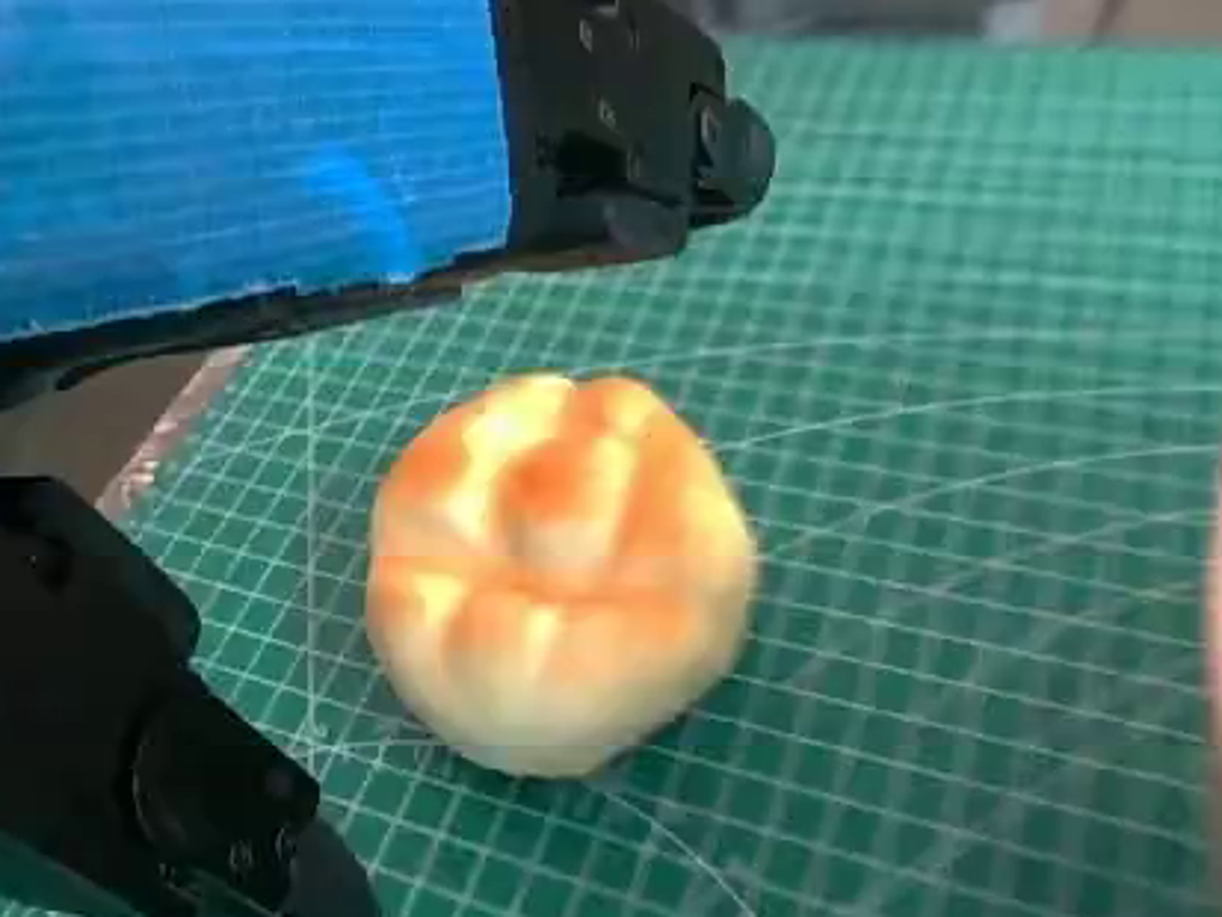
The physical width of the bread comes out to 7.1 centimetres.
